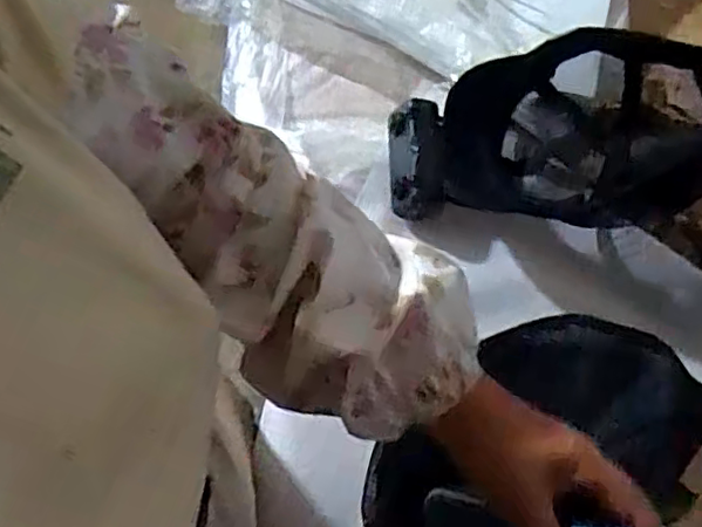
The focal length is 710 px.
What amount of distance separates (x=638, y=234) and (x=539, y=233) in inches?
3.24

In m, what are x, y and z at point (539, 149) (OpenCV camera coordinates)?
(0.169, -0.102, 0.617)

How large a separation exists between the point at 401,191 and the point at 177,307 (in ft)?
0.984

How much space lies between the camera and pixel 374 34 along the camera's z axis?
0.686 meters

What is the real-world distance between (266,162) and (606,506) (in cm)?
25.8

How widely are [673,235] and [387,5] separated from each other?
1.104 ft

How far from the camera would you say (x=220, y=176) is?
0.363 m

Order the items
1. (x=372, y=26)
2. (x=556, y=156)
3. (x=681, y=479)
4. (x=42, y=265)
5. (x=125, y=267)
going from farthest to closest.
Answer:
(x=372, y=26)
(x=556, y=156)
(x=681, y=479)
(x=125, y=267)
(x=42, y=265)

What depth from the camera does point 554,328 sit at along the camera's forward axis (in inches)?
22.70

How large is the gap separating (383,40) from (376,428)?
42.3 cm

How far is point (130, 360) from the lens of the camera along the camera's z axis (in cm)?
30.2

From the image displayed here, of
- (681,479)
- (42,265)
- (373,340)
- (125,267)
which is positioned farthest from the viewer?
(681,479)

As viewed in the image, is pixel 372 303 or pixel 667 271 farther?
pixel 667 271

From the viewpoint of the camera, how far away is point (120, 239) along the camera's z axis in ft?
0.989

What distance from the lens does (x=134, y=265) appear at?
305 mm

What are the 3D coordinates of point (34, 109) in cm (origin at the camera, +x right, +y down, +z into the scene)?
(-11.6, -5.8, 27.3)

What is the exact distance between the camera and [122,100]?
1.063 ft

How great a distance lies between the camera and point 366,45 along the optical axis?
2.273 feet

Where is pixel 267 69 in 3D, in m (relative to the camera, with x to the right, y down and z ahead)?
(-0.080, -0.190, 0.694)

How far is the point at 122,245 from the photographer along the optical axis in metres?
0.302

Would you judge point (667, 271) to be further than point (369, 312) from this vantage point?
Yes

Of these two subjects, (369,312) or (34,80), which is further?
(369,312)

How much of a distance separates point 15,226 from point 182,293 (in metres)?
0.085
